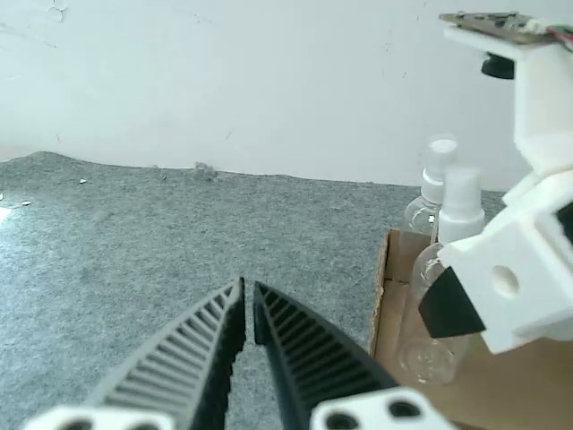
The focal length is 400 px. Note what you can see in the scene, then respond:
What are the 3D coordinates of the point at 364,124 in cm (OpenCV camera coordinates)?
(10.9, -12.9, 55.6)

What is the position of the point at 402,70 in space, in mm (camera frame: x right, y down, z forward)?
(145, -183, 503)

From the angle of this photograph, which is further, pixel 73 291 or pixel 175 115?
pixel 175 115

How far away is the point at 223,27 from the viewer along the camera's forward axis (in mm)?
521

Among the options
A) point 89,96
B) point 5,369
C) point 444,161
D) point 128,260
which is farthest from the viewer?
point 89,96

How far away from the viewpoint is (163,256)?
0.492 m

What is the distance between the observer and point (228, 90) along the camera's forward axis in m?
0.572

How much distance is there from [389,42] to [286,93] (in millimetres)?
147

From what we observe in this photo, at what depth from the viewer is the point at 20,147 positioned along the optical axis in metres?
0.725

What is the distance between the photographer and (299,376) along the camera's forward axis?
0.088m

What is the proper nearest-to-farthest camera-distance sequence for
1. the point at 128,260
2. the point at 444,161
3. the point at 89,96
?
the point at 444,161 < the point at 128,260 < the point at 89,96

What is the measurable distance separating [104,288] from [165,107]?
29.2 cm

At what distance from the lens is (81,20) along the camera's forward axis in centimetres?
55.6

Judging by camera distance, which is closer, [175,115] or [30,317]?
[30,317]

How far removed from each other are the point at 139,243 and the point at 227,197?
13.5cm

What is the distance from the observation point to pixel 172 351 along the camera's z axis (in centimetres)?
9.6

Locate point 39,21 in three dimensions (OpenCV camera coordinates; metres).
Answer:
(-0.347, -0.277, 0.571)

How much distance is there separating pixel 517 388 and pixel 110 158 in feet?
2.160

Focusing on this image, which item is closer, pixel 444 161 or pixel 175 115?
pixel 444 161

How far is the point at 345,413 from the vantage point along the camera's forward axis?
7.5 cm

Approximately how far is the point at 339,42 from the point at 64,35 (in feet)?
1.285

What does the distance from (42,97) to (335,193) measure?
1.618ft

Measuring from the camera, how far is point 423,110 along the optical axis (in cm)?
52.6
